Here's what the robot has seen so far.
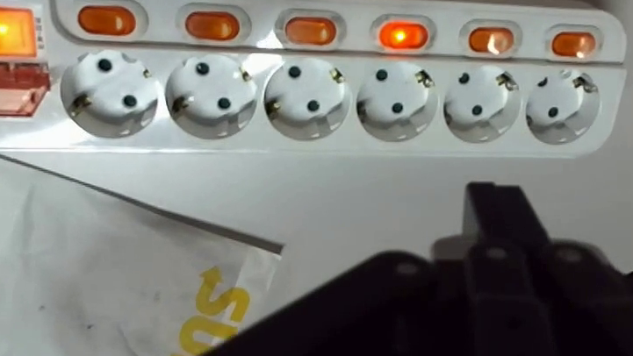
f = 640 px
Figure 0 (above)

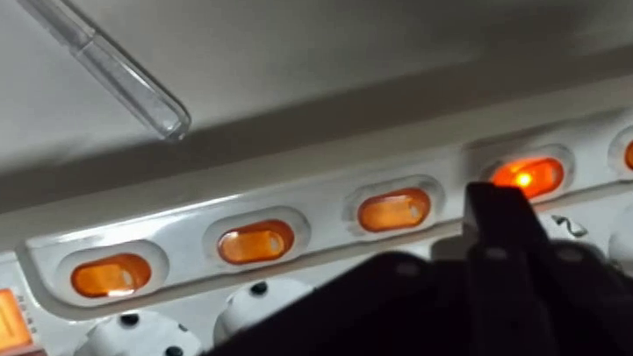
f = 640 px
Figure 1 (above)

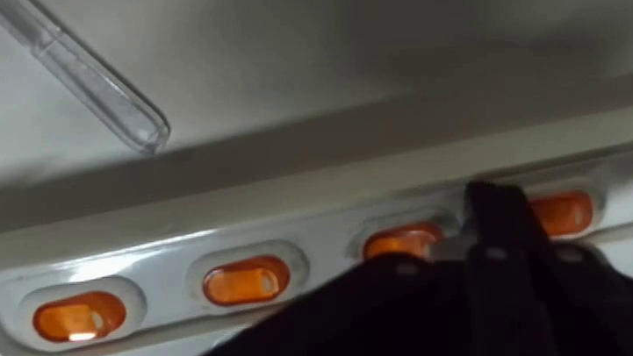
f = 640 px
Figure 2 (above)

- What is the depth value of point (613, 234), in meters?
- 0.169 m.
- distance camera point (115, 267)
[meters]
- 0.166 m.
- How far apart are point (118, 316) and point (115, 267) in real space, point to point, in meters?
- 0.014 m.
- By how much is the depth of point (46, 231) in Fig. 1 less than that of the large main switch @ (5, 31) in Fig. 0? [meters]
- 0.074 m.
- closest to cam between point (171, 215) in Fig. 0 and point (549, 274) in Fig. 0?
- Point (549, 274) in Fig. 0.
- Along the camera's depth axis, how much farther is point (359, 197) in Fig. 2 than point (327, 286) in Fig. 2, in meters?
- 0.049 m.
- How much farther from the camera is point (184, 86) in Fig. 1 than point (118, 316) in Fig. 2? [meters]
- 0.041 m.
